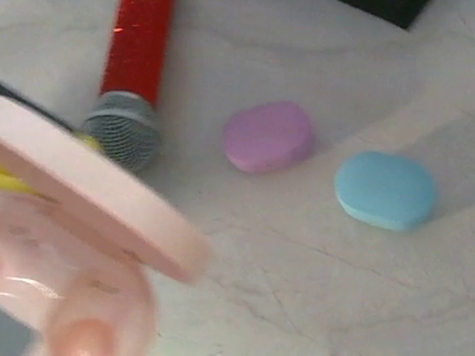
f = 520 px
The physical width of the blue pebble at pixel (385, 190) comes out to 5.9 cm.
The real-world distance between the lid at pixel (35, 151) and the blue pebble at pixel (385, 190) is approximately 22.6 cm.
